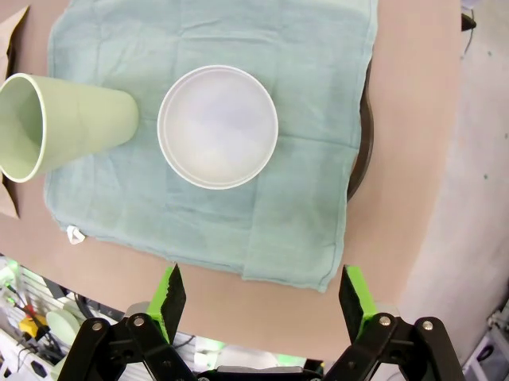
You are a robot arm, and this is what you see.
Quick one: is the white bowl at (x=218, y=117) under 7 centimeters wide?
Answer:
No
Distance of the mint green tumbler from the lens (centimeters)? Just the number.
Answer:
16.7
